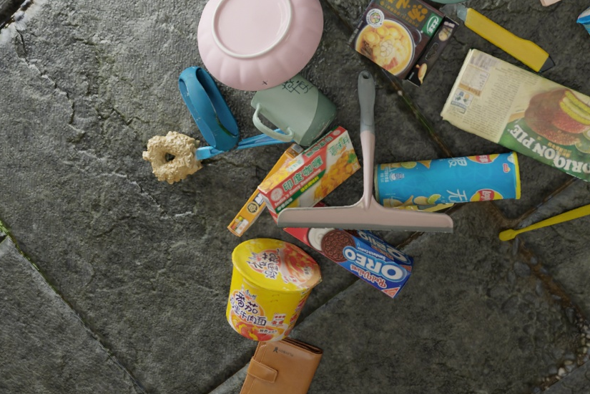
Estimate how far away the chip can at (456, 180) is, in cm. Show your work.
Opposite edges: (374, 188), (519, 175)
Actual size across the view ≈ 21.8 cm
Apparent size = √((519 − 374)² + (188 − 175)²) = 146 px
Focal length ≈ 660 px
Depth = focal length × actual size / apparent size = 660 × 21.8 / 146 = 98.5 cm
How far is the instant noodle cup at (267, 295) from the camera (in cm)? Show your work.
Opposite edges: (273, 238), (273, 340)
Actual size across the view ≈ 15.8 cm
Apparent size = 340 − 238 = 102 px
Depth = focal length × actual size / apparent size = 660 × 15.8 / 102 = 102.2 cm
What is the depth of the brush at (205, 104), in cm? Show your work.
Opposite edges: (186, 68), (230, 150)
Actual size across the view ≈ 14.0 cm
Apparent size = √((230 − 186)² + (150 − 68)²) = 93 px
Depth = focal length × actual size / apparent size = 660 × 14.0 / 93 = 99.4 cm
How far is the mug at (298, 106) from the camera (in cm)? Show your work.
Opposite edges: (256, 91), (314, 141)
Actual size across the view ≈ 11.4 cm
Apparent size = √((314 − 256)² + (141 − 91)²) = 77 px
Depth = focal length × actual size / apparent size = 660 × 11.4 / 77 = 97.7 cm
